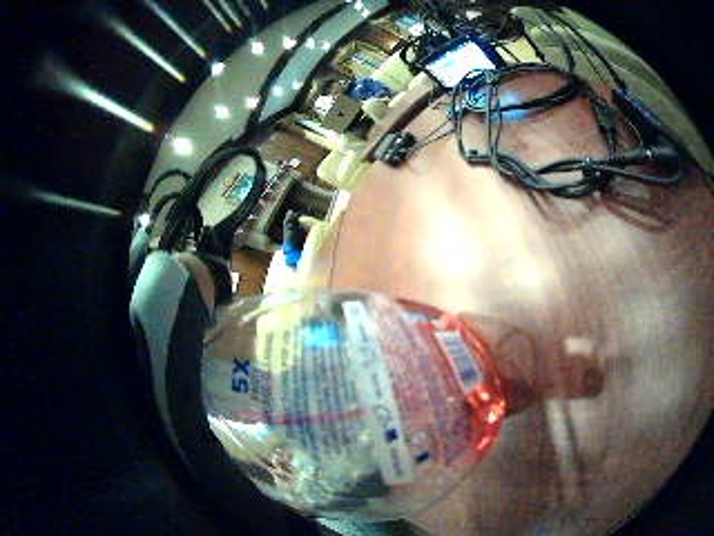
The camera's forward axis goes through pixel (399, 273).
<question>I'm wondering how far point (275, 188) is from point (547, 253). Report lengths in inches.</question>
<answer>My estimate is 139.2 in.</answer>
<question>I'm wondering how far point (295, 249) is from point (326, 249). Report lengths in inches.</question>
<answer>My estimate is 51.3 in.</answer>
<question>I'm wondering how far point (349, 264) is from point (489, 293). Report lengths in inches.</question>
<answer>My estimate is 11.4 in.</answer>
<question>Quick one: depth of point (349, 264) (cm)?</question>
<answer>It's 34.6 cm away.</answer>
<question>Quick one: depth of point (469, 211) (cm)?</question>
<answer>Its depth is about 14.7 cm.</answer>
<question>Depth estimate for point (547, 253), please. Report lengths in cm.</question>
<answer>Its depth is about 8.7 cm.</answer>
